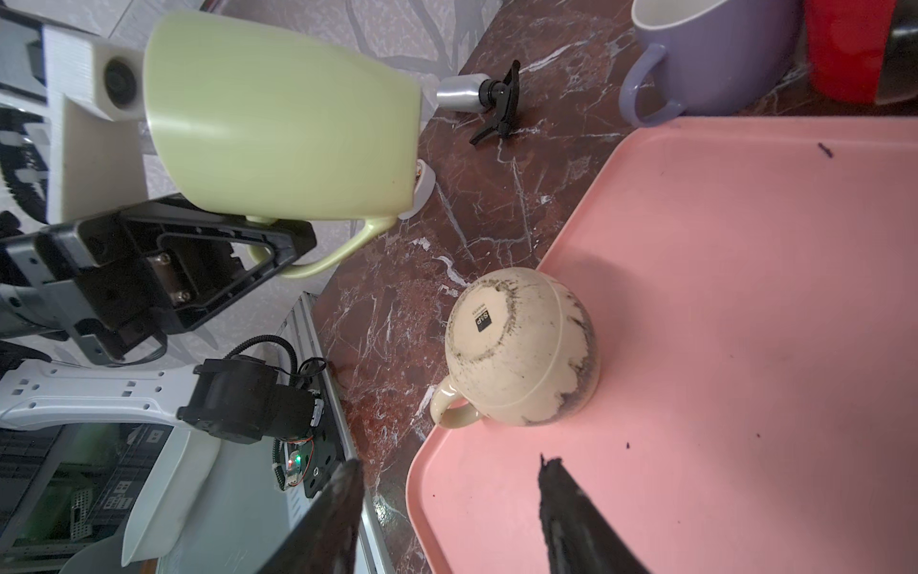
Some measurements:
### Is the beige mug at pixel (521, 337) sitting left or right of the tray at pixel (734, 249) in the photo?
left

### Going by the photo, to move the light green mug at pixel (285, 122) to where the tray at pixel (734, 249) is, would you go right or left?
right

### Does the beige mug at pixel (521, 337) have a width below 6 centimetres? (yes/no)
no

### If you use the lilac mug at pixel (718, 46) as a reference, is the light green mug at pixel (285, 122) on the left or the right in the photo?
left

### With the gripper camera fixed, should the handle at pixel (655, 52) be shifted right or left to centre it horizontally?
left

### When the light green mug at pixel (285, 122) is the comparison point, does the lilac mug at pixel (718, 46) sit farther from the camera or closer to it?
farther

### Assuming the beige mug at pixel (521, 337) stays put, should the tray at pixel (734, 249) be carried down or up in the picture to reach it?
down

